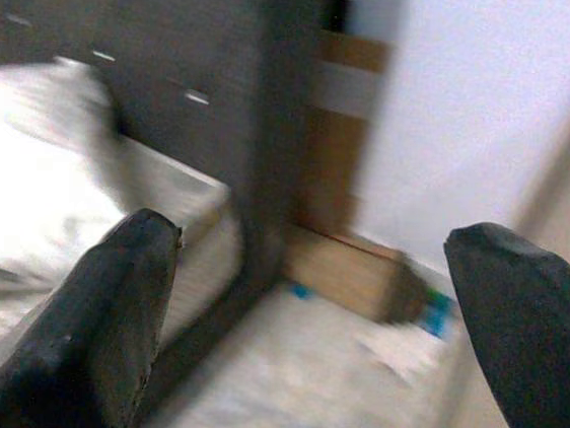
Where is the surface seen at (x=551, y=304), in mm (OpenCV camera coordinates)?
(43, 15, 67)

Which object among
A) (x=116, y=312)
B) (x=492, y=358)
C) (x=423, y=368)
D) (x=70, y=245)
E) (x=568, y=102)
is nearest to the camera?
(x=116, y=312)

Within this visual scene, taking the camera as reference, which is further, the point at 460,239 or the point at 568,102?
the point at 568,102

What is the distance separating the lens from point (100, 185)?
58.4 centimetres

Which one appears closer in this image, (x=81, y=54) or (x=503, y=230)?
(x=503, y=230)

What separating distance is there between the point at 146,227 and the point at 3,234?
1.809 ft

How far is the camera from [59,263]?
1.785 ft

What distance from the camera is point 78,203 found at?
0.556 meters

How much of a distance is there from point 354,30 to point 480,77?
0.294 meters

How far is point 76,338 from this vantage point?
5.6 cm

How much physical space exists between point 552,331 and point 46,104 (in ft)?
2.690

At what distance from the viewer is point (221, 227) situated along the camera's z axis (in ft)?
2.688

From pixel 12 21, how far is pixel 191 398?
99.2 cm

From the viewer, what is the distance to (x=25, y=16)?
0.962m

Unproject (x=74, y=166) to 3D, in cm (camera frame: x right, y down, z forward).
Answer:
(-30.5, -6.8, 59.3)

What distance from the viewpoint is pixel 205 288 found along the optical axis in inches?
32.96

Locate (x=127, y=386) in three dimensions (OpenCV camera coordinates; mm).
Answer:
(-28, 30, 72)

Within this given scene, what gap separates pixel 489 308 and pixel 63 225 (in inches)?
22.46

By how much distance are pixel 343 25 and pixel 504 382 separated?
0.993 m

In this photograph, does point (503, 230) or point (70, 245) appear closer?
point (503, 230)

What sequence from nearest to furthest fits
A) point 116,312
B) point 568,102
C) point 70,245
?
point 116,312 < point 70,245 < point 568,102

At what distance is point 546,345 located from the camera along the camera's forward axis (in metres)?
0.068

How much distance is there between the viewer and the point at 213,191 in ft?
2.780
